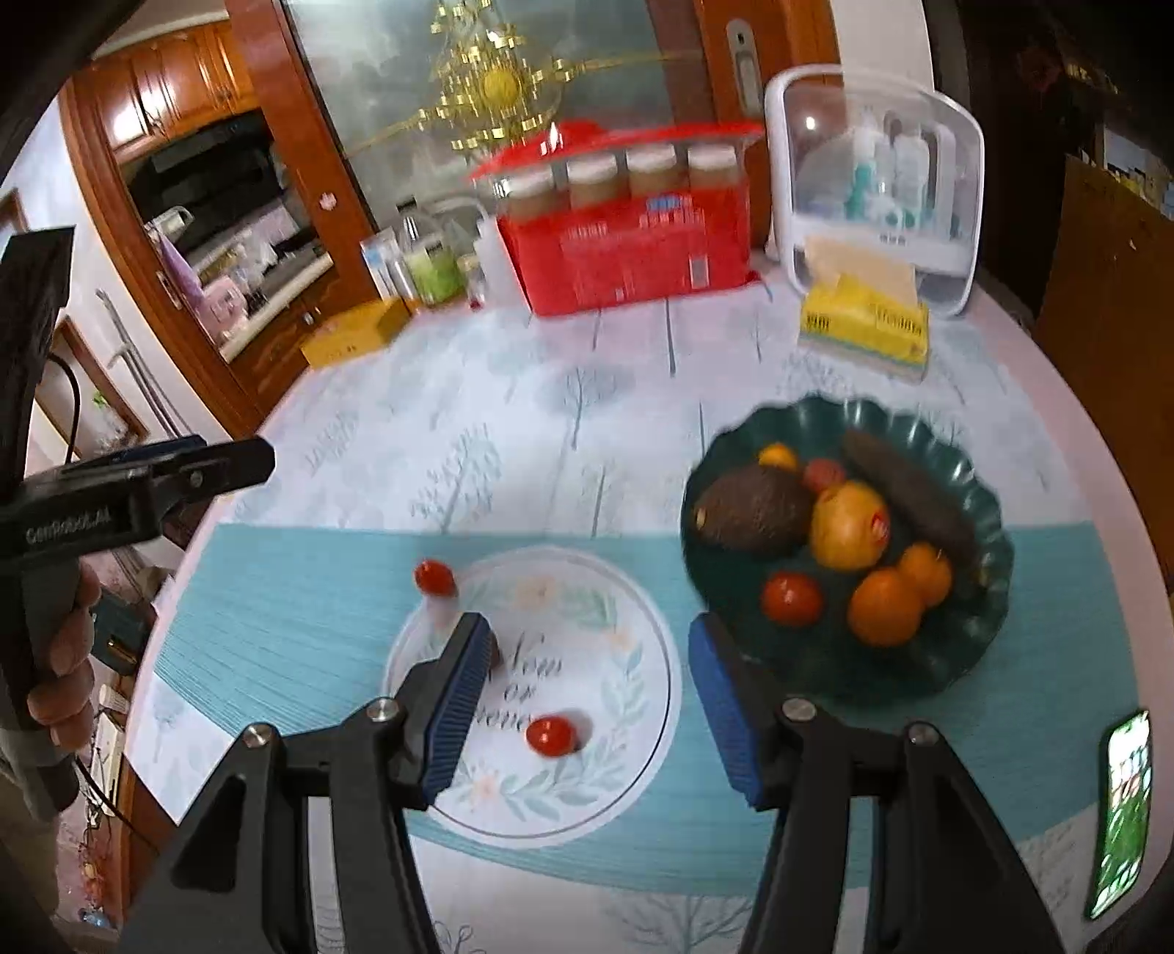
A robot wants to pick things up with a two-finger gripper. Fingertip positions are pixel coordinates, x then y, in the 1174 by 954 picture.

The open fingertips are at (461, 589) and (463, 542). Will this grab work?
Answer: No

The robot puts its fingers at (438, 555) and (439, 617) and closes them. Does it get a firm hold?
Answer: Yes

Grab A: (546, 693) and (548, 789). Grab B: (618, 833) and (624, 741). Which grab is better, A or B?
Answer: A

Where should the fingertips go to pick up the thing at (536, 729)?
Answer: [[539, 773], [575, 704]]

